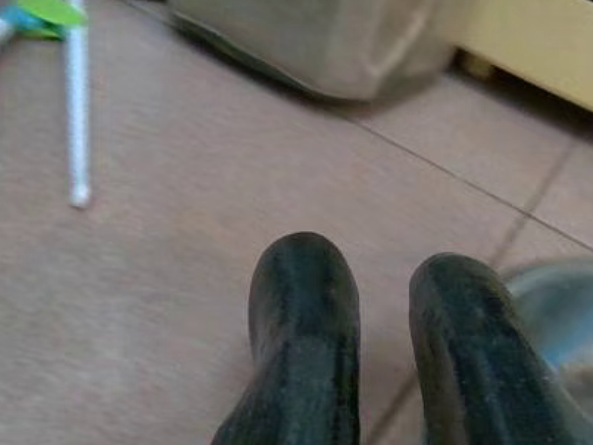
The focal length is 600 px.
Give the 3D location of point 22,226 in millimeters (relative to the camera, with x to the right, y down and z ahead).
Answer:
(-73, 1, 166)

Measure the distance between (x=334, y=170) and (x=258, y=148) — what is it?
0.098ft

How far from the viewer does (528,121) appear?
1.018ft

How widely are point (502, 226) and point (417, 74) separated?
3.57 inches

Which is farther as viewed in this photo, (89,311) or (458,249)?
(458,249)

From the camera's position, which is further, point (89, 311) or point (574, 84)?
point (574, 84)

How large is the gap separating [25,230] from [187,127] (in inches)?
3.07

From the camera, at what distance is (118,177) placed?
0.192 metres

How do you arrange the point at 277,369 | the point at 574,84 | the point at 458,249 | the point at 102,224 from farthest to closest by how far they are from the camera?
the point at 574,84
the point at 458,249
the point at 102,224
the point at 277,369

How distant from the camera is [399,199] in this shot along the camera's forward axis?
221mm

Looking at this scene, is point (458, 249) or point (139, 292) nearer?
point (139, 292)

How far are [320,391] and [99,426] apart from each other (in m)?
0.078

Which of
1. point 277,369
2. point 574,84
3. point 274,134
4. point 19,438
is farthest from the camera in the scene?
point 574,84

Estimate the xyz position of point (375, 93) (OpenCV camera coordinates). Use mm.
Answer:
(34, -54, 251)

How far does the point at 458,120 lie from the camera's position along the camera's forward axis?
291mm

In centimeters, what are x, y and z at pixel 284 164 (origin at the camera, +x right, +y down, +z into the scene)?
(-0.4, -2.1, 22.2)

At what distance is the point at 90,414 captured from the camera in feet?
0.411

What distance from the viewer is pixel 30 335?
0.138 metres

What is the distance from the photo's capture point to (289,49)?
24.4 centimetres

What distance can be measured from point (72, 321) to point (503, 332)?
0.355 ft

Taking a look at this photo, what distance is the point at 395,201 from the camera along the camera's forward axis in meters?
0.220

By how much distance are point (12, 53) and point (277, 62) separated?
98 millimetres

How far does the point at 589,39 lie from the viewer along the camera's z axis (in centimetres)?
27.8
